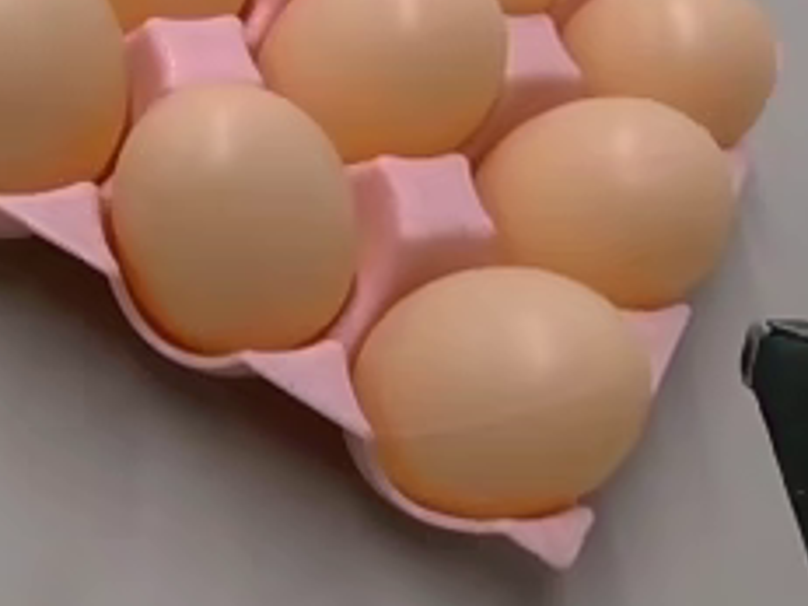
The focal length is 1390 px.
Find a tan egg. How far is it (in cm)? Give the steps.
Location: (505, 383)
Edge pixels: (358, 392), (652, 392)
Apparent size = 652 − 358 = 294 px
True size ≈ 4.6 cm
Depth = focal length × true size / apparent size = 1390 × 4.6 / 294 = 21.7 cm
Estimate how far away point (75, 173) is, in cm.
22.7
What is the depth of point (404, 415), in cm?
20.8
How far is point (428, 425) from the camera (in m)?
0.206
